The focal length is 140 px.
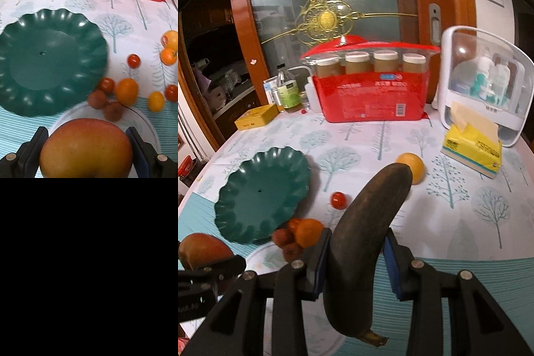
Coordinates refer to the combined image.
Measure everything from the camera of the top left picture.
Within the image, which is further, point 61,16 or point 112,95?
point 61,16

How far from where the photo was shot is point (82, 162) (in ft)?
0.226

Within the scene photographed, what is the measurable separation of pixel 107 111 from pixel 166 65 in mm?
185

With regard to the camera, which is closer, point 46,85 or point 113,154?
point 113,154

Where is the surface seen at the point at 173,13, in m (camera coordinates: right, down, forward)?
(0.291, -0.260, 0.369)

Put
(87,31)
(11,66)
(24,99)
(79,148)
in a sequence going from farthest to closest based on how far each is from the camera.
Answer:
1. (87,31)
2. (11,66)
3. (24,99)
4. (79,148)

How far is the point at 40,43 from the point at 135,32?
220 mm

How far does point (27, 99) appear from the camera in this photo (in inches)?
8.76

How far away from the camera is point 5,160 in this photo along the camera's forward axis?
0.063 m

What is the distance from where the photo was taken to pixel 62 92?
0.748 feet

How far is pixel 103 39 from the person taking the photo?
0.839 feet

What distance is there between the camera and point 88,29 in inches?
10.65

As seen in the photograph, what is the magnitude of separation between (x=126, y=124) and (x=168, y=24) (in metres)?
0.327

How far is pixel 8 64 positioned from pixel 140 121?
10.69 inches

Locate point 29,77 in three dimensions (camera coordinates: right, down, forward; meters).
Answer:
(-0.108, -0.021, 0.240)

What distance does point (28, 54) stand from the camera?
0.257 metres

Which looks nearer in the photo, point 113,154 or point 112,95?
point 113,154

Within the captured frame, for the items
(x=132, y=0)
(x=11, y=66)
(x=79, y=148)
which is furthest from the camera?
(x=132, y=0)

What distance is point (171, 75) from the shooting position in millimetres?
273

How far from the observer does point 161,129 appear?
22.9cm

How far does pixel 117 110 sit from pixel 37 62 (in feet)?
0.549

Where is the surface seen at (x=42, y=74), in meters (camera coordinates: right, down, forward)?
(-0.084, -0.027, 0.244)

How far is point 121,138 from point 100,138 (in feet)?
0.051
